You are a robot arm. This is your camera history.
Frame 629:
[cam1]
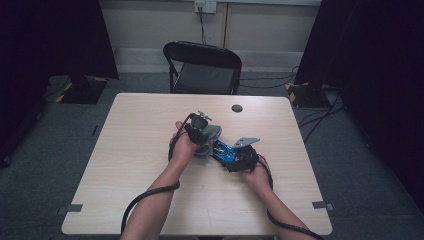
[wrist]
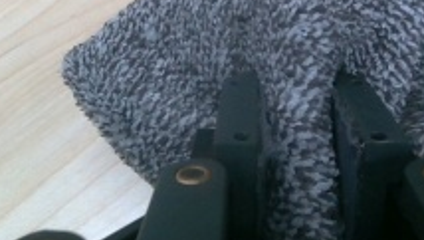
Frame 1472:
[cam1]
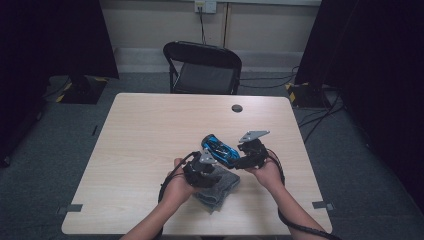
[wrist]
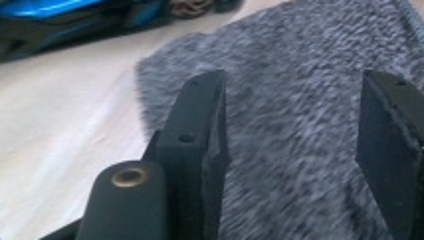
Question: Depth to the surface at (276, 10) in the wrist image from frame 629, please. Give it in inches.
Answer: about 3.4 in

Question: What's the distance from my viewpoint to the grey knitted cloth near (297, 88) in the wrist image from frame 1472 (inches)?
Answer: about 6.4 in

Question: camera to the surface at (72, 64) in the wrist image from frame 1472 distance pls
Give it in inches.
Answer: about 7.1 in

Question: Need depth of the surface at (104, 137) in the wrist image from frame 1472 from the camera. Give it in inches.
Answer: about 6.6 in

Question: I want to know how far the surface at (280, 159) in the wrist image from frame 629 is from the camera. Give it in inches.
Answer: about 3.0 in

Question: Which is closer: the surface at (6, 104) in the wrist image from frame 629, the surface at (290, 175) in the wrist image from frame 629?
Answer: the surface at (290, 175) in the wrist image from frame 629

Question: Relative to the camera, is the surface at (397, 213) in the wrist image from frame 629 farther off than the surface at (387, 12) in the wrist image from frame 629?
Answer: no

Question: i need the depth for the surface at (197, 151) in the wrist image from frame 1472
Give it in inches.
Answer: about 2.8 in

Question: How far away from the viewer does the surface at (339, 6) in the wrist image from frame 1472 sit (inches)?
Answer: about 7.0 in

